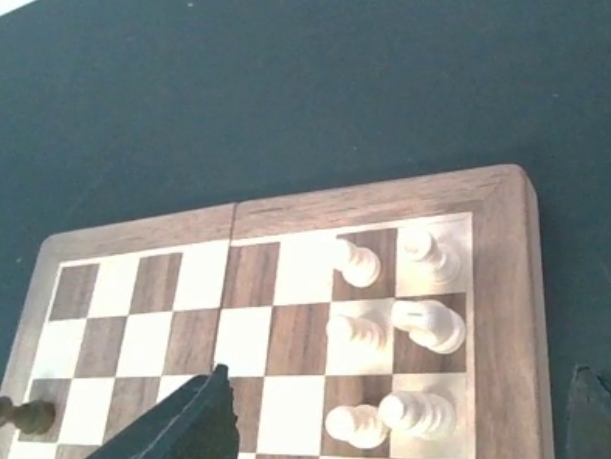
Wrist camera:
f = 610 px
The sideways correction needed to align the end effector with the board at (140, 304) is 13 centimeters left.
The along-axis distance from the fingertips to the board at (140, 304) works out to 18 centimeters.
